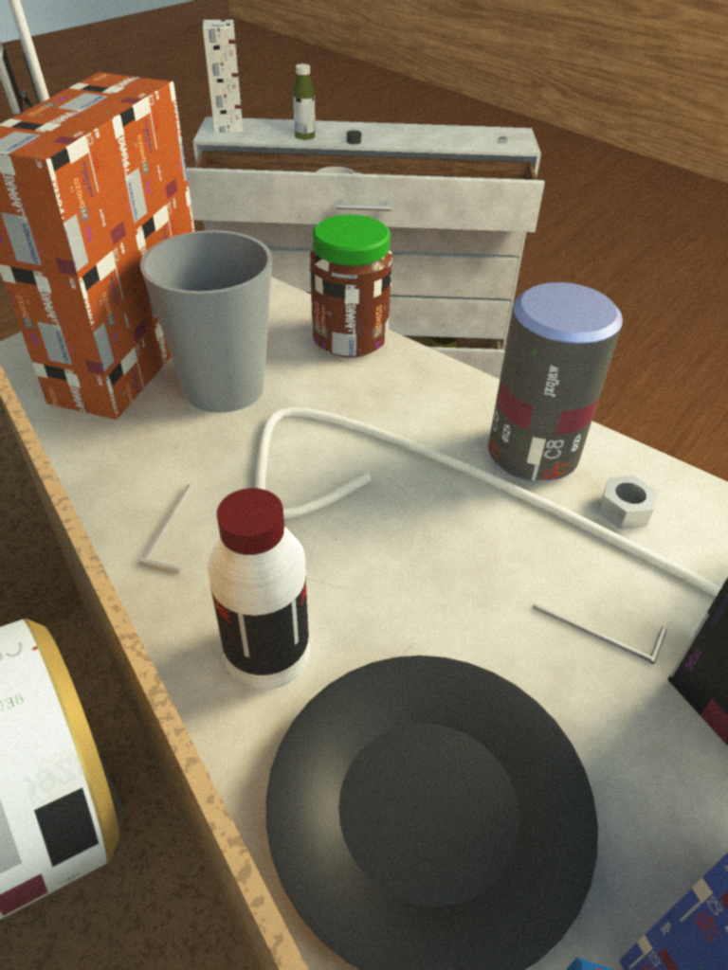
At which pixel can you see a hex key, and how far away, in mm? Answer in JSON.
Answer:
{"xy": [160, 534], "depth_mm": 470}

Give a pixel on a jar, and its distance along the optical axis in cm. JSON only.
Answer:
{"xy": [350, 284], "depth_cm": 56.6}

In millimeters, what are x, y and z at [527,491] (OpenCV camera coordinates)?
(111, 4, 502)

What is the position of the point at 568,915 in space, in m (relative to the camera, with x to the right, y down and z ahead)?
(0.085, 0.180, 0.310)

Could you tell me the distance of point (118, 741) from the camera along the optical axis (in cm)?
37.2

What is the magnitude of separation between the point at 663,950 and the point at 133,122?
0.54m

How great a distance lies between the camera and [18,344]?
0.62 metres

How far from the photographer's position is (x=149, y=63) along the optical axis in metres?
4.07

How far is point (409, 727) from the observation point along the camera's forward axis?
1.248ft

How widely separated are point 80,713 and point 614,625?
0.33 metres

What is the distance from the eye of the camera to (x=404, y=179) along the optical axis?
5.132 feet

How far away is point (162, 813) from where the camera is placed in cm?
34.8

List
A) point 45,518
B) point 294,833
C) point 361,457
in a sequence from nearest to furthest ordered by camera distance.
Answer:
1. point 294,833
2. point 45,518
3. point 361,457

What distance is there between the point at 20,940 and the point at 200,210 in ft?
5.09

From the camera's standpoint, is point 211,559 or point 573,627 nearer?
point 211,559

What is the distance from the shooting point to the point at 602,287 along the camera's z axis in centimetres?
244.1

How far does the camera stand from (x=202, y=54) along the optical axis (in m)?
4.22

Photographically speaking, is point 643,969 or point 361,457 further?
point 361,457

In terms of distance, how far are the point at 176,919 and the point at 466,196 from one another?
5.027ft
